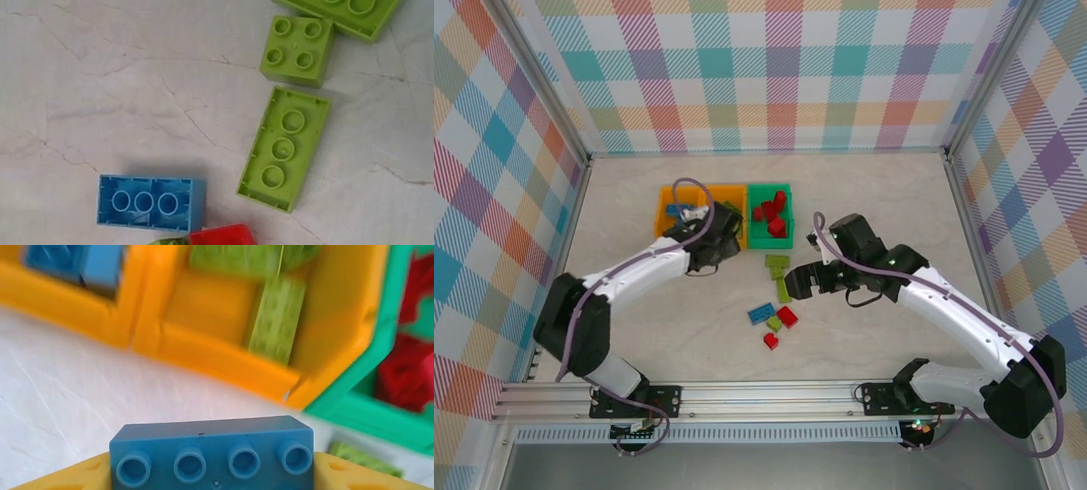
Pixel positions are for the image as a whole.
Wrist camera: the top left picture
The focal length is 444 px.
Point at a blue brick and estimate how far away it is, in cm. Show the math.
Position in the image: (151, 202)
Edges: (98, 200), (203, 206)
Size in the image = √((203 − 98)² + (206 − 200)²) = 105 px
Physical size ≈ 6.6 cm
Depth = focal length × physical size ÷ size in the image = 444 × 6.6 ÷ 105 = 27.9 cm
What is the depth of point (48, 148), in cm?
33.0
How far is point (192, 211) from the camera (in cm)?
25.2
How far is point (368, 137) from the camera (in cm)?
23.3
